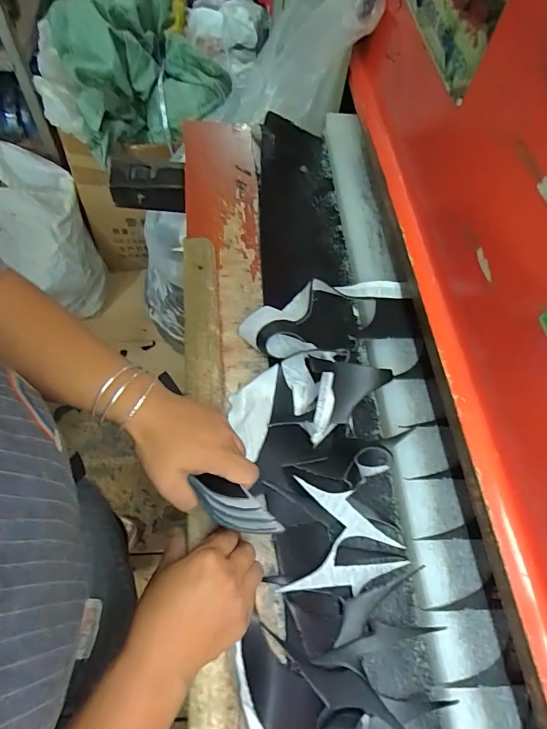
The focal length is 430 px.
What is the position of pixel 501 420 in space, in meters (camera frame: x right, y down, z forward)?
(0.317, 0.078, 0.573)

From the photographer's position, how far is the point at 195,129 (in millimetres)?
742

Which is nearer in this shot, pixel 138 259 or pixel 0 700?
pixel 0 700

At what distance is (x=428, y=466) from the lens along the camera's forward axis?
477 mm

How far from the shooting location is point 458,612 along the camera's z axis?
0.40m

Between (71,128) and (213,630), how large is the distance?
4.255 ft

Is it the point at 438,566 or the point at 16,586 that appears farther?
the point at 438,566

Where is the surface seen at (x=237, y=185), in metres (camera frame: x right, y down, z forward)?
(-0.054, -0.276, 0.680)

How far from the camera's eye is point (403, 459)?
0.47m

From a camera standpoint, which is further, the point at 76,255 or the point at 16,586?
the point at 76,255

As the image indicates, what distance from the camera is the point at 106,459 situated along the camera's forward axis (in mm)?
1310

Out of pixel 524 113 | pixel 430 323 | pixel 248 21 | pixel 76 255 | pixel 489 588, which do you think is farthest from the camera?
pixel 76 255

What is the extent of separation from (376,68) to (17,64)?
39.82 inches

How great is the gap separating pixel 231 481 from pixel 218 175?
50.7 centimetres

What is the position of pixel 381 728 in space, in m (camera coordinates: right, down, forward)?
(0.100, 0.337, 0.373)

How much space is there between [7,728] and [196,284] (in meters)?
0.44

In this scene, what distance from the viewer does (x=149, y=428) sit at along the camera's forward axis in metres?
0.37

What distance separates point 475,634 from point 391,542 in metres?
0.11

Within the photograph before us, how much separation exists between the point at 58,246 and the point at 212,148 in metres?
0.97

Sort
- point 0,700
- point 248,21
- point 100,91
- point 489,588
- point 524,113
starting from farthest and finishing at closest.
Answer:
point 248,21 → point 100,91 → point 524,113 → point 489,588 → point 0,700

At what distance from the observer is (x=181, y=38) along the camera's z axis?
1.27 meters

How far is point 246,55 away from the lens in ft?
4.36

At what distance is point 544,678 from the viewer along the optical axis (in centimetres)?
33.2
